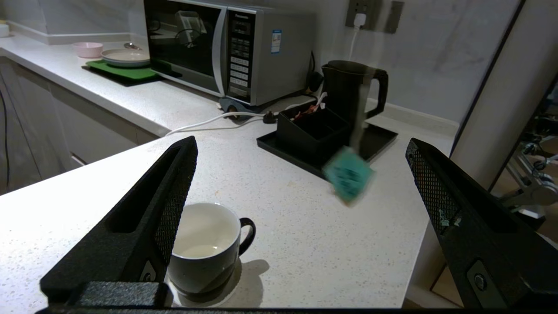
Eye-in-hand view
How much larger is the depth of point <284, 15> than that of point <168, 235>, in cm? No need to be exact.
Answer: 72cm
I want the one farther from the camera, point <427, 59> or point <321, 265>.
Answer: point <427, 59>
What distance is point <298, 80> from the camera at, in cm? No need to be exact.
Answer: 103cm
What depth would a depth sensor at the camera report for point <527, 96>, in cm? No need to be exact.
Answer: 78cm
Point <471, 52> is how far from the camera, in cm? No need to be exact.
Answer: 81cm
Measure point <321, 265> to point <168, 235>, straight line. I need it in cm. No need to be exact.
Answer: 37cm
